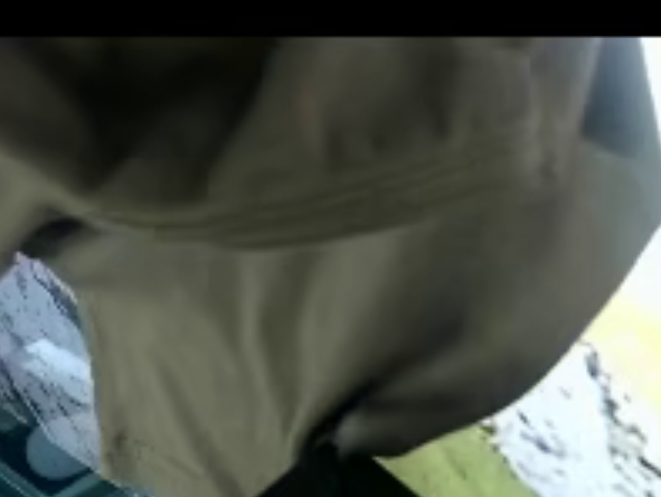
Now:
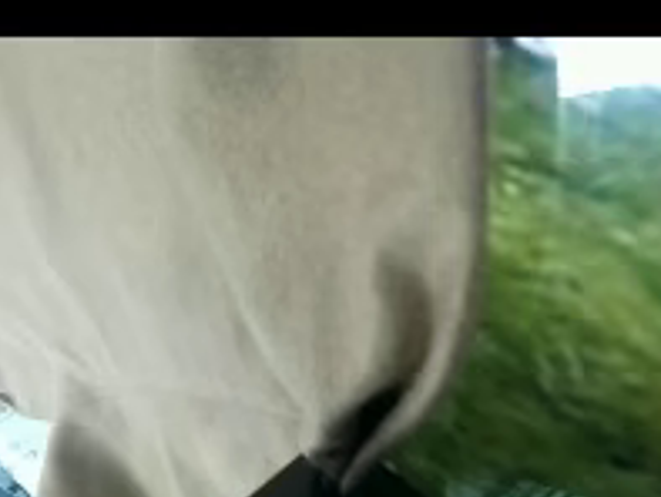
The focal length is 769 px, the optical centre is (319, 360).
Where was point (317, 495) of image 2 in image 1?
on the gripper
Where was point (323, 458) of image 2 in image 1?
on the gripper
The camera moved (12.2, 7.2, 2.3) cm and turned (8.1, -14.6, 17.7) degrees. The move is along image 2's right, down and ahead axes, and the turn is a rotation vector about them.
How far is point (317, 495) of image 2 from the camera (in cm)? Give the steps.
Match in image 1: it moves with the camera, so can't triangulate
Estimated depth ≈ 13.7 cm
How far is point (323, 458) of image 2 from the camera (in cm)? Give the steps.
Match in image 1: it moves with the camera, so can't triangulate
Estimated depth ≈ 15.3 cm
